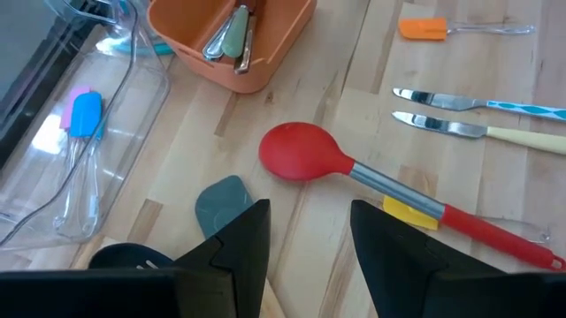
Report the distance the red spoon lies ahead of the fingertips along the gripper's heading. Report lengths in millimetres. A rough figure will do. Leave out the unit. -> 184
